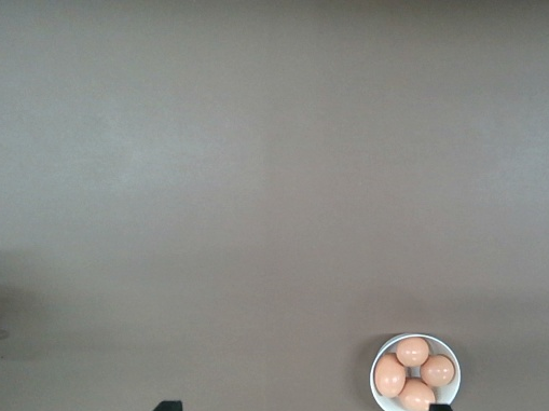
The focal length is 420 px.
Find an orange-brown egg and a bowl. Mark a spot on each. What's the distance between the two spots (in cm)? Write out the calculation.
Orange-brown egg: at (416, 396), depth ≈ 52.4 cm
Bowl: at (445, 394), depth ≈ 54.9 cm
Difference across the image ≈ 4.4 cm
Depth difference = 54.9 - 52.4 = 2.5 cm
Straight-line distance = √(difference across the image² + depth difference²) = √(4.4² + 2.5²) = 5.1 cm
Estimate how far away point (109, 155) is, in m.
0.542
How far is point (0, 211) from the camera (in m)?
0.549
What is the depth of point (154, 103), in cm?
53.5
